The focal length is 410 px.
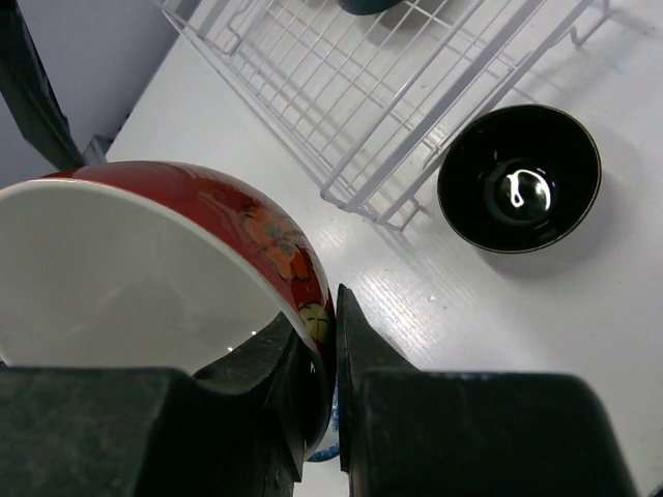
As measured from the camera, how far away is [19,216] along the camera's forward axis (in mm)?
112

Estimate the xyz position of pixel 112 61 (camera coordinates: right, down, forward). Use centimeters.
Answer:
(-39.2, -31.9, 69.5)

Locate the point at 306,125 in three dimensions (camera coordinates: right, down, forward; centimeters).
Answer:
(-4.1, -14.6, 49.4)

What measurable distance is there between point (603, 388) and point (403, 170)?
25.3cm

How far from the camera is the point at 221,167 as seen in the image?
1.847 feet

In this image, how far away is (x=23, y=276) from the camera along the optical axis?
12.7cm

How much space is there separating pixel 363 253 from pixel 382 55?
22.2 cm

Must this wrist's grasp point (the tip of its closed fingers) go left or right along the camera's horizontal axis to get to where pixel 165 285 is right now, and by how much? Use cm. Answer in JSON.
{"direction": "left", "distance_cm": 6.7}

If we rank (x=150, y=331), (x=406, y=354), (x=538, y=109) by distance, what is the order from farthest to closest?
1. (x=406, y=354)
2. (x=538, y=109)
3. (x=150, y=331)

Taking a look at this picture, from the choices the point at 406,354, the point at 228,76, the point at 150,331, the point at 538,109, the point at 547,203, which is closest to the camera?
the point at 150,331

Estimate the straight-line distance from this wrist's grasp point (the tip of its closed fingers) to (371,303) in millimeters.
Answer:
265

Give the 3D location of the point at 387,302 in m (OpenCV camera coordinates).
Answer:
(0.047, 0.055, 0.399)

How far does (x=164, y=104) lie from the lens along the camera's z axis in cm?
66.6

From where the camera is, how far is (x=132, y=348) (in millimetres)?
163

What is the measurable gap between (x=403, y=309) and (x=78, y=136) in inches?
28.02

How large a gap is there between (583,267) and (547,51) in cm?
19.3

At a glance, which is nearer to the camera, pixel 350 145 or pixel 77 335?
pixel 77 335

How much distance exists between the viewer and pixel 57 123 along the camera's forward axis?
0.564ft

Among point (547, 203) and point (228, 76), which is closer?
point (547, 203)

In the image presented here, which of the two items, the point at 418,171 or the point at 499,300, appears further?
the point at 418,171

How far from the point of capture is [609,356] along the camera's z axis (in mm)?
297

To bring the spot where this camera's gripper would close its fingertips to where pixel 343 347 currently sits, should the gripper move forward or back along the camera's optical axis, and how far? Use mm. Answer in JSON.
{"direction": "back", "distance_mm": 59}

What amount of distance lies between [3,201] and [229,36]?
0.59 meters

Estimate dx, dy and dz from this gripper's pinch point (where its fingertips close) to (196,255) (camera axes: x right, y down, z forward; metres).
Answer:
(-0.054, -0.015, 0.018)

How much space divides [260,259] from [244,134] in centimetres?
49.1

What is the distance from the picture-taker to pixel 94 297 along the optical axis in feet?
0.50

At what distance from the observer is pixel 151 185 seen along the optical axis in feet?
0.31
